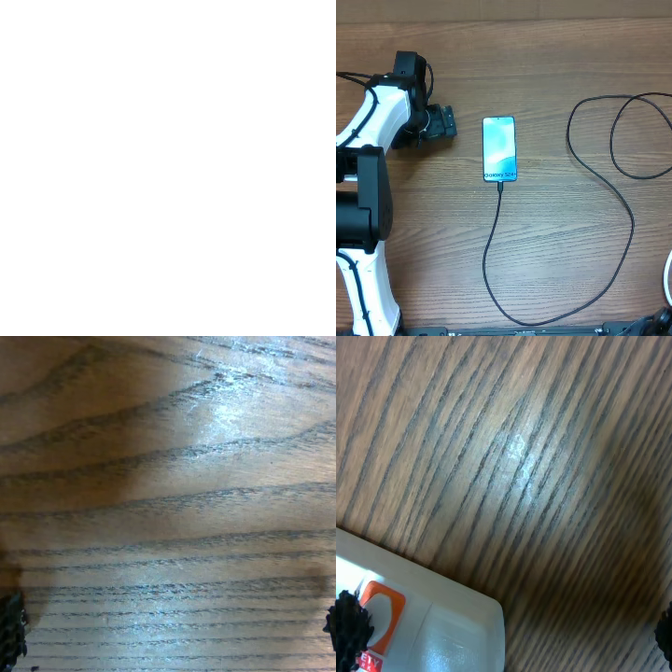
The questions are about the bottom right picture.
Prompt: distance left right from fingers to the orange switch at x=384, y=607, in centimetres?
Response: left 4.6

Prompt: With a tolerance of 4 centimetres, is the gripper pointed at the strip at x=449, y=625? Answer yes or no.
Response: Yes

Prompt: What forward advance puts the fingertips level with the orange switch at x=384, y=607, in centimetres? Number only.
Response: 0.7

